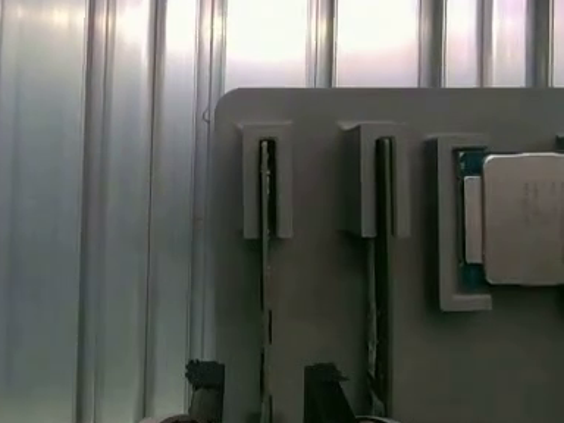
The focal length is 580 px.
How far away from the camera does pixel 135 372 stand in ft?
0.680

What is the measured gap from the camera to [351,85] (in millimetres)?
207

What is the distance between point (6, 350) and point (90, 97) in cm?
9.5

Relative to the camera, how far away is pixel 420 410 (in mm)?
208

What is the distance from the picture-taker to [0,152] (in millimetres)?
198

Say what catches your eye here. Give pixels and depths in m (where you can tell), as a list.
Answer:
- ram (268, 248)
- grey holder (501, 395): 0.211 m
- processor (541, 218): 0.195 m

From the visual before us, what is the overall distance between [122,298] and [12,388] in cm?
5.0

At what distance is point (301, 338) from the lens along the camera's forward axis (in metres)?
0.202

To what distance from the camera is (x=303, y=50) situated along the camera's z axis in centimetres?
20.5

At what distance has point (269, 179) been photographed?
0.180 meters

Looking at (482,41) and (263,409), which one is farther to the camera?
(482,41)

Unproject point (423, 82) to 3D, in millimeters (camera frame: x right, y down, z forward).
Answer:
(51, -47, 212)

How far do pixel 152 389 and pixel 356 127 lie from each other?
0.383 feet

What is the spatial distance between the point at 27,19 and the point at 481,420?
213 millimetres

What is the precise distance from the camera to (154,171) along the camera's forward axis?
0.204 meters

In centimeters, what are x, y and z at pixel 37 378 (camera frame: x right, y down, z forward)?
(-8.7, 5.9, 20.3)
